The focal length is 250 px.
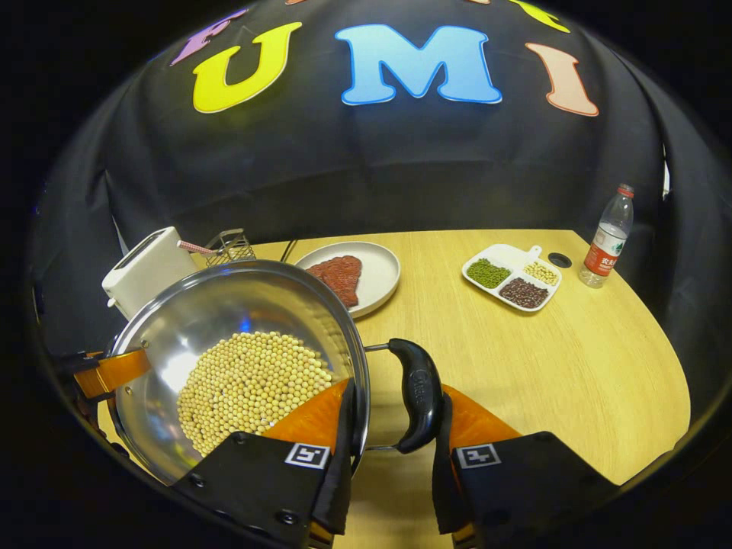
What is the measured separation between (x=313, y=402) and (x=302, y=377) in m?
0.082

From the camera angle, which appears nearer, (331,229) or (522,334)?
(522,334)

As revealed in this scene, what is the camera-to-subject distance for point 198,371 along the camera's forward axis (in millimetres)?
193

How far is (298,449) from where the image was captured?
6.2 cm

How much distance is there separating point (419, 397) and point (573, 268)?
0.502 meters

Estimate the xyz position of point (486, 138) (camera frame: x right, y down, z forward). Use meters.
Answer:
(0.263, -0.358, 0.428)

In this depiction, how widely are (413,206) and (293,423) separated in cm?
57.3

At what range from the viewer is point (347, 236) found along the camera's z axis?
2.030ft

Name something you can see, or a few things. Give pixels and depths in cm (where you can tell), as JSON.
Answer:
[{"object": "wooden table", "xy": [588, 366], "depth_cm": 20.6}, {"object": "divided bean tray", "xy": [512, 276], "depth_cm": 37.1}, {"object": "pot", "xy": [222, 312], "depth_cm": 23.2}, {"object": "water bottle", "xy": [607, 238]}]

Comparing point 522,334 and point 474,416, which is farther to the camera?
point 522,334

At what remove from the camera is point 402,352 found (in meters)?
0.129

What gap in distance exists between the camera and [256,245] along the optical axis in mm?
647

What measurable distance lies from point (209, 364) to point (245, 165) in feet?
1.838

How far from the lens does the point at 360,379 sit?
12.1cm

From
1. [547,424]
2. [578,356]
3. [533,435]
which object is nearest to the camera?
[533,435]

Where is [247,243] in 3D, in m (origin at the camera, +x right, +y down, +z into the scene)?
(-0.268, -0.079, 0.502)

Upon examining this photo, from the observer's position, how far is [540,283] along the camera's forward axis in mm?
343

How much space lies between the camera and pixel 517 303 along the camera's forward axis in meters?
0.319
